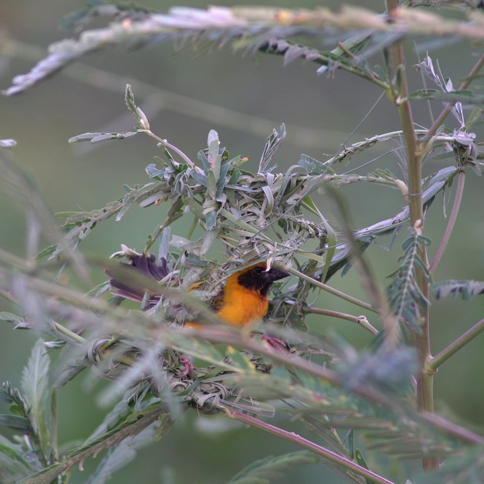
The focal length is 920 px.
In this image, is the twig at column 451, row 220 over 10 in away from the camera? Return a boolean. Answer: true
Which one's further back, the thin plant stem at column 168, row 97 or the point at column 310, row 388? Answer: Looks like the thin plant stem at column 168, row 97.
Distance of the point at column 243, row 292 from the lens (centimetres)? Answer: Approximately 84.7 cm.
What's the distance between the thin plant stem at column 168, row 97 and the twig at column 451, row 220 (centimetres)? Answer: They're about 29.3 cm apart.
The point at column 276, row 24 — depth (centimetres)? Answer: 40.4 cm, roughly.
